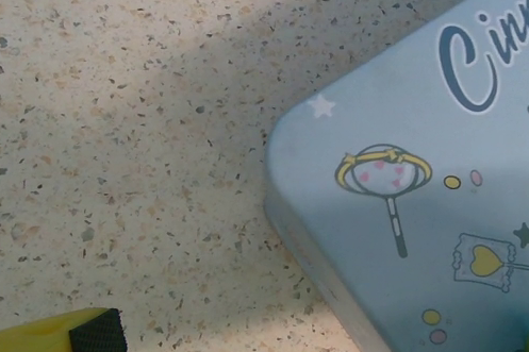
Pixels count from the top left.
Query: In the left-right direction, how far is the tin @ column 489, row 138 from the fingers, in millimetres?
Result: right by 39
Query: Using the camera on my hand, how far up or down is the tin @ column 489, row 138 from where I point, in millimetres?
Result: up by 37
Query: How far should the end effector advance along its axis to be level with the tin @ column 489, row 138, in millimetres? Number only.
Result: 26
